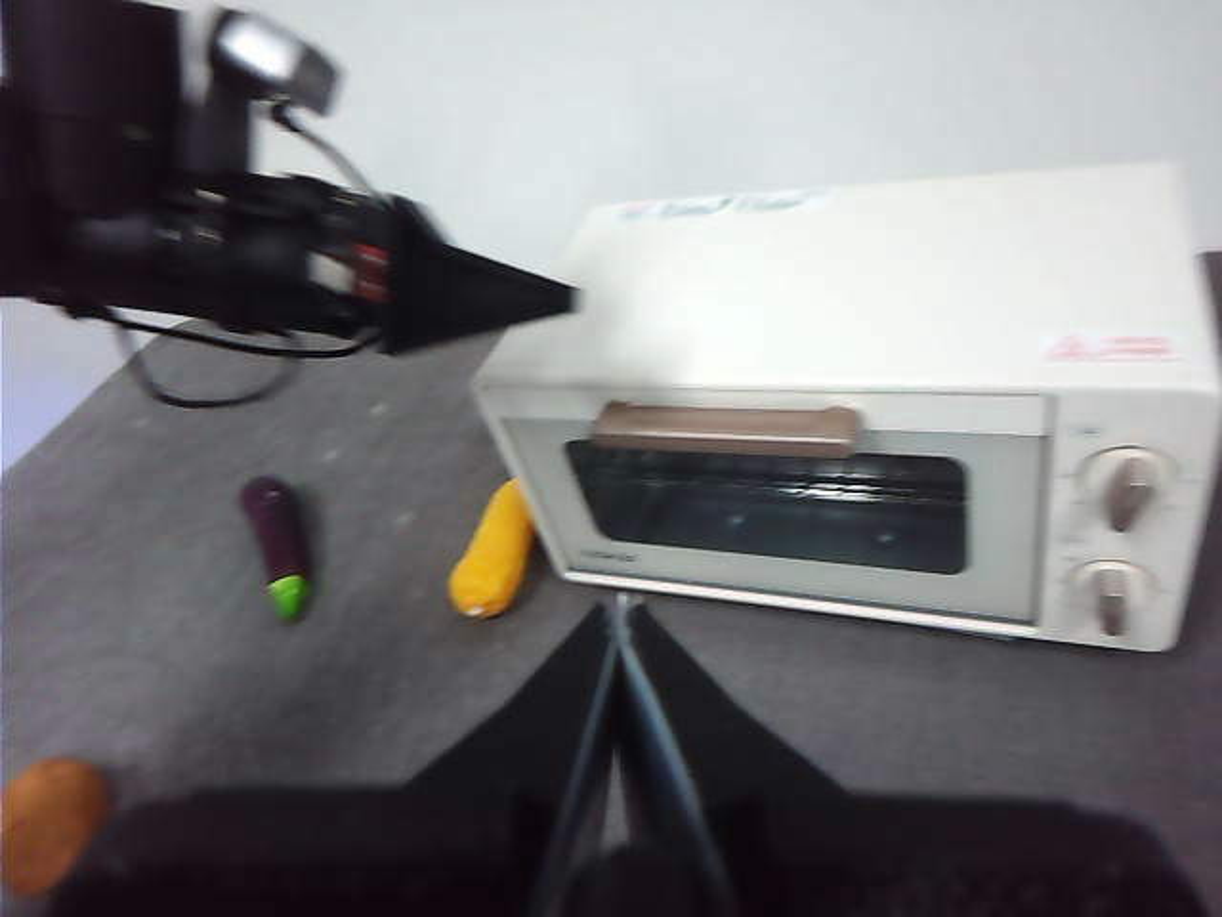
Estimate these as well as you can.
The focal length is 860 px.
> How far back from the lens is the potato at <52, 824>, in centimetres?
50.6 cm
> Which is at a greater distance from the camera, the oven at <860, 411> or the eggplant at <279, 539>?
the eggplant
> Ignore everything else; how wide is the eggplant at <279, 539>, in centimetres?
3.6 cm
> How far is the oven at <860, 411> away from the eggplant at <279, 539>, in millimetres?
491 mm
